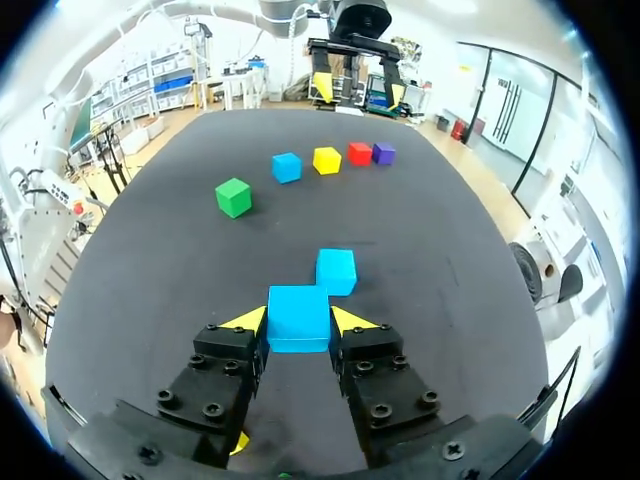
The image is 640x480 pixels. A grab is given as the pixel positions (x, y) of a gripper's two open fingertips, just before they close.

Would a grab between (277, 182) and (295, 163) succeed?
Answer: Yes

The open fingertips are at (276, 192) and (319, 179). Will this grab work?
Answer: No

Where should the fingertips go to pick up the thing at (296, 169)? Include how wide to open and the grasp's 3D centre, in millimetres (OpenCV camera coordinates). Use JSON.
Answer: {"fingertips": [[268, 176], [303, 168]], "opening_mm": 55, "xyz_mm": [-27, -85, 291]}

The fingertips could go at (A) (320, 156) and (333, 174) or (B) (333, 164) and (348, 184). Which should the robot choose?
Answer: A

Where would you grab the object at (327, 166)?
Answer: [[310, 166], [341, 163]]

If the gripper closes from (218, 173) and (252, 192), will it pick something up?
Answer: No

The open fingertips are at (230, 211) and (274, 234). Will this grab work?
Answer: No

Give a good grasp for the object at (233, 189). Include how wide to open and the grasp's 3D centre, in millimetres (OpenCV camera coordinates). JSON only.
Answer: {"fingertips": [[224, 223], [252, 187]], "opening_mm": 69, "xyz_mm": [-79, -34, 241]}

